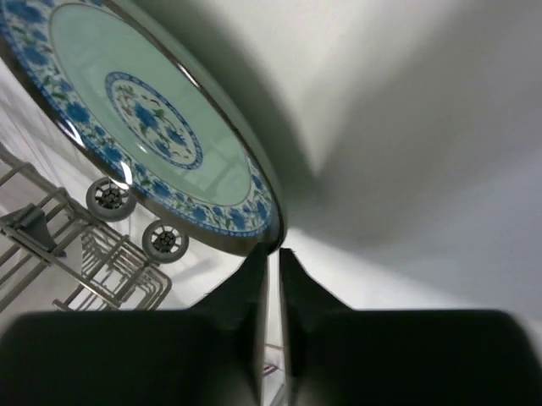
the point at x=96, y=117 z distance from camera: 163 mm
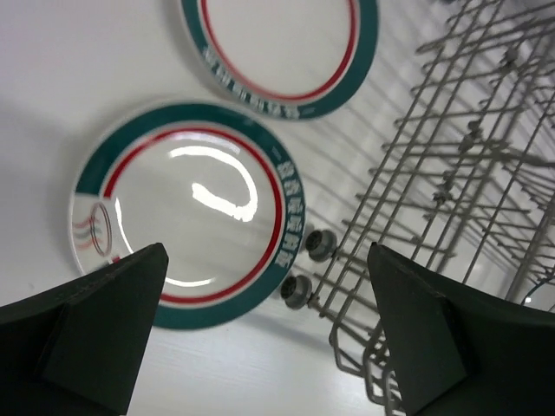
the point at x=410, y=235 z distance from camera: 426 mm
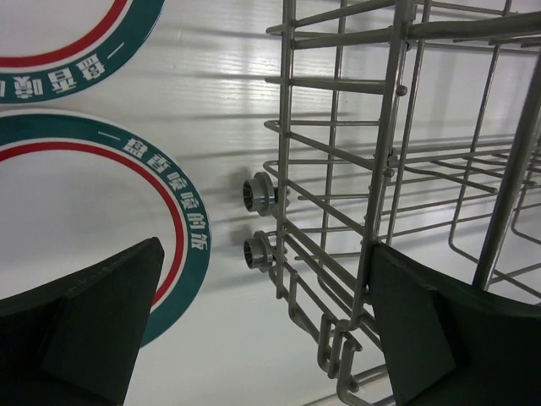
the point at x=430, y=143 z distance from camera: 344 mm
